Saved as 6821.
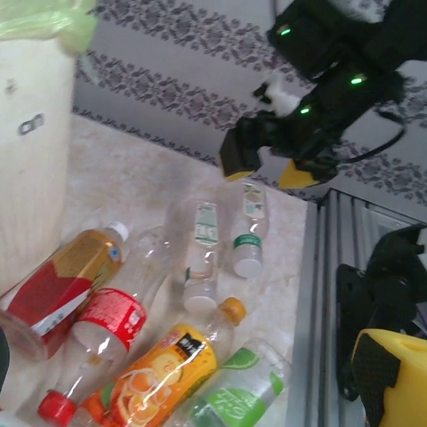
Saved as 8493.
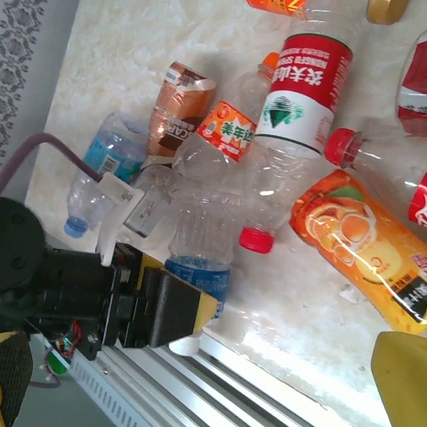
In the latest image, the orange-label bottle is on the right.
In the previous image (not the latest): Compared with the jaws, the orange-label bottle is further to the left in the image.
